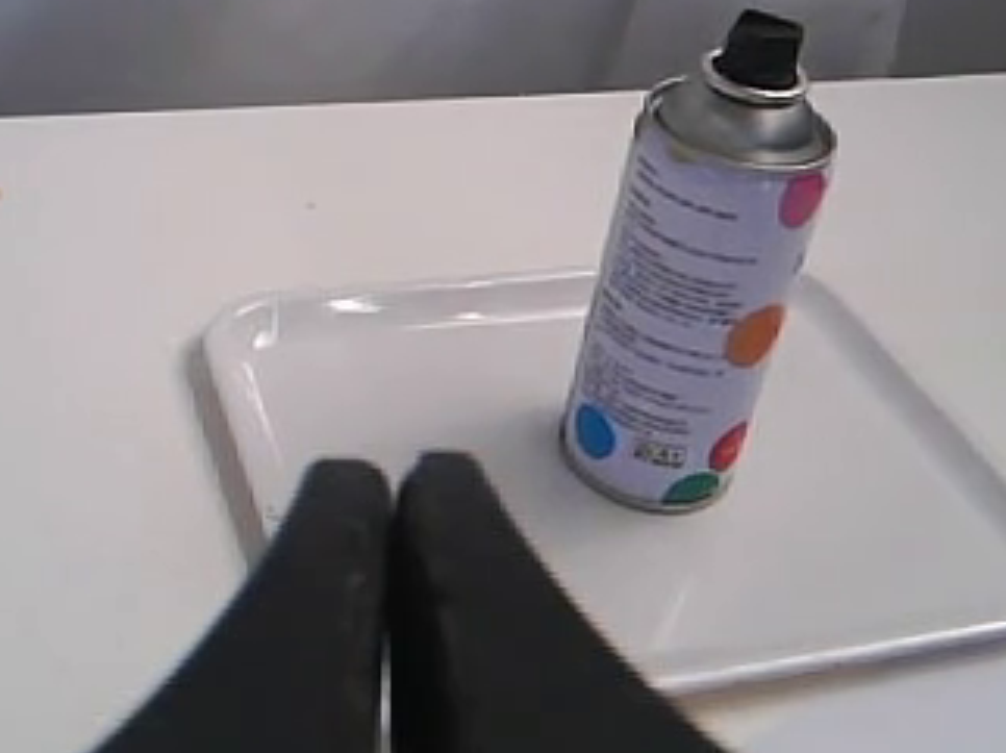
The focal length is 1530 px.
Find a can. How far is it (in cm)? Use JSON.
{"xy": [735, 154], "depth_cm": 45.7}
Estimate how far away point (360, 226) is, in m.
0.681
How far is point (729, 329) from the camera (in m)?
0.490
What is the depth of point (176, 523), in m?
0.507
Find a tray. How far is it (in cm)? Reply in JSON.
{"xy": [866, 538], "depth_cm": 54.2}
